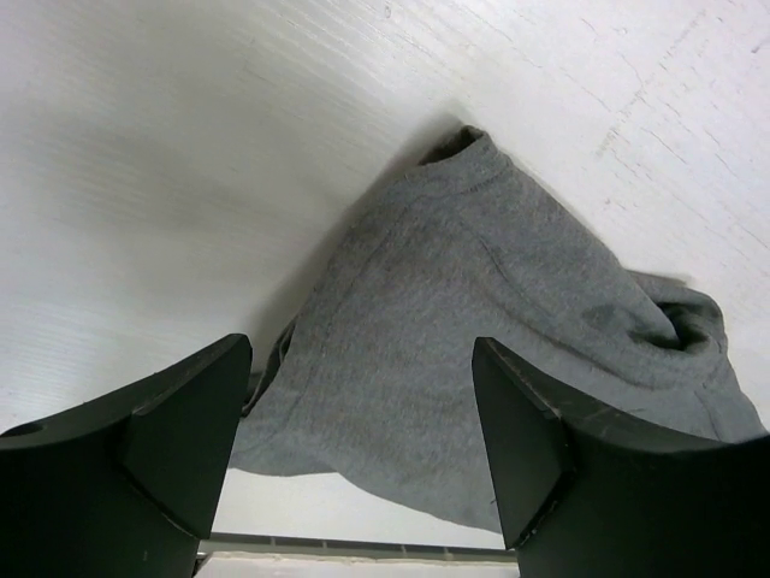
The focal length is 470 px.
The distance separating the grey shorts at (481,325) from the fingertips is 11 cm.
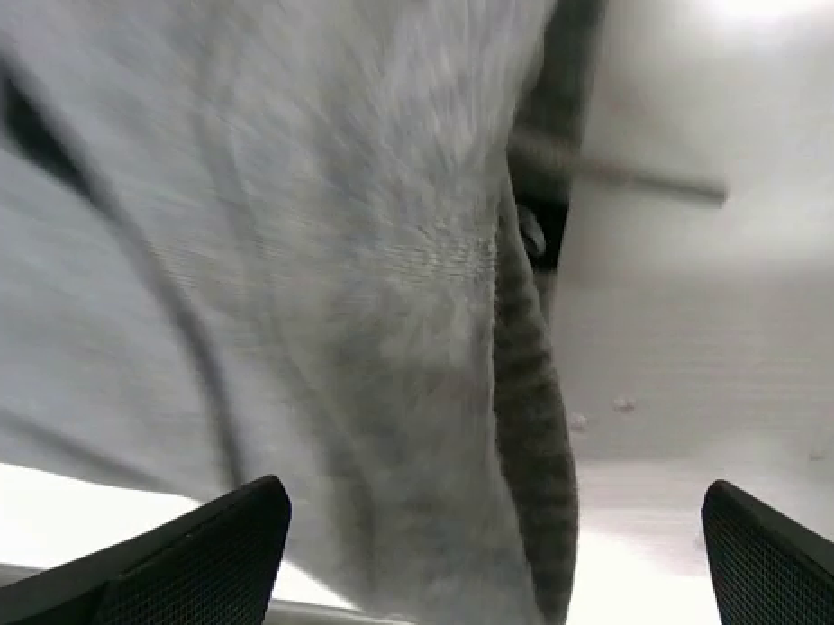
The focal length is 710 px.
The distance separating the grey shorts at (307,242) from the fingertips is 9 cm.
